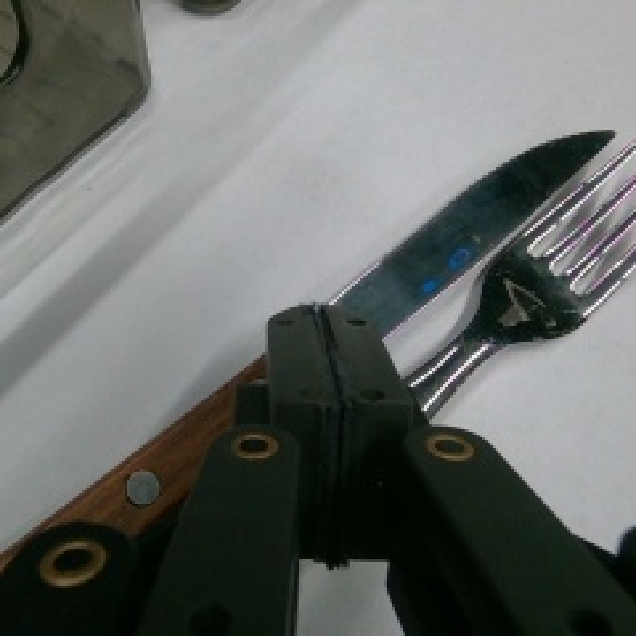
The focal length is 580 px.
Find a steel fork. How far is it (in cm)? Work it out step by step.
Position in the image: (555, 253)
Edge pixels: (524, 231), (598, 306)
Apparent size = sqrt((598 - 524)**2 + (306 - 231)**2) = 105 px
Actual size ~ 2.4 cm
Distance = focal length * actual size / apparent size = 580 * 2.4 / 105 = 13.3 cm
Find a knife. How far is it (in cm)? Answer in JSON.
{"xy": [446, 245], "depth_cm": 13.5}
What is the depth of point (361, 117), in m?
0.155
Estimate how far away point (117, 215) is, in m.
0.138
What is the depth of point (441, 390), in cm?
12.1
